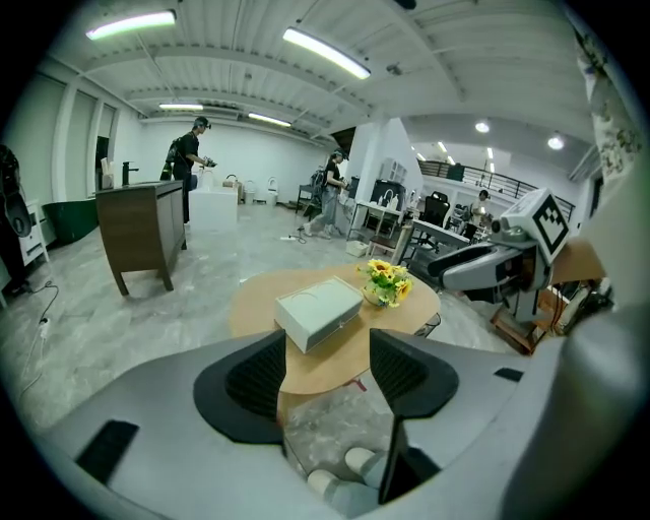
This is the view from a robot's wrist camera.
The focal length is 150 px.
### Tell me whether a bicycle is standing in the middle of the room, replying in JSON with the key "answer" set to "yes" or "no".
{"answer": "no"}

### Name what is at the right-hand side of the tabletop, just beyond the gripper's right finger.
A vase of yellow flowers

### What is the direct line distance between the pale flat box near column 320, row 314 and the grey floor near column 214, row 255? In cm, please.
161.4 cm

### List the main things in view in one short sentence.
There are a wooden table with a pale box and yellow flowers, a wooden cabinet, several people, desks, ceiling lights and a gripper.

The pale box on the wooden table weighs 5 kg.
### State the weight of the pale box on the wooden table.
5 kg

